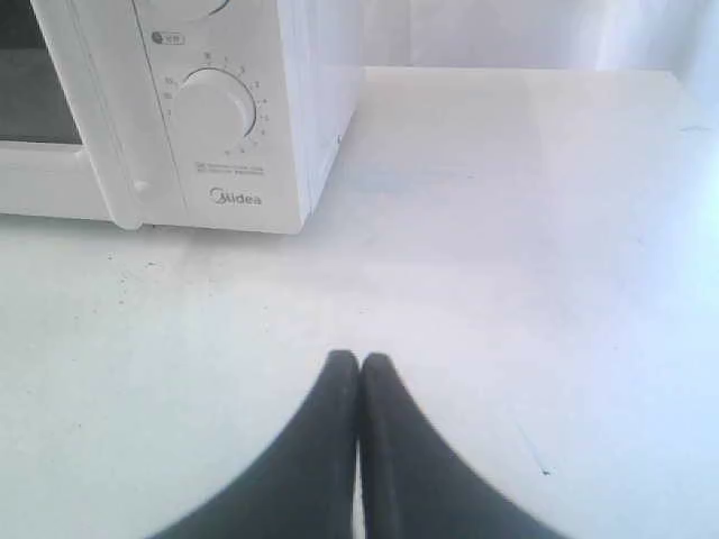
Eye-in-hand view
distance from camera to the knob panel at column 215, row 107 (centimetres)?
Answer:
Roughly 33.0 centimetres from the viewpoint.
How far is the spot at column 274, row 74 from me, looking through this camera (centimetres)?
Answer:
About 32.8 centimetres.
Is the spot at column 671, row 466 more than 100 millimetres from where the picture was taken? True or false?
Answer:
true
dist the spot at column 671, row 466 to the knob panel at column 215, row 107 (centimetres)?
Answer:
Best guess: 30.1 centimetres.
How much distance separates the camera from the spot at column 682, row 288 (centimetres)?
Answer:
Roughly 34.6 centimetres from the viewpoint.
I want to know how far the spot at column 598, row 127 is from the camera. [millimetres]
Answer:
I'd say 530 millimetres.
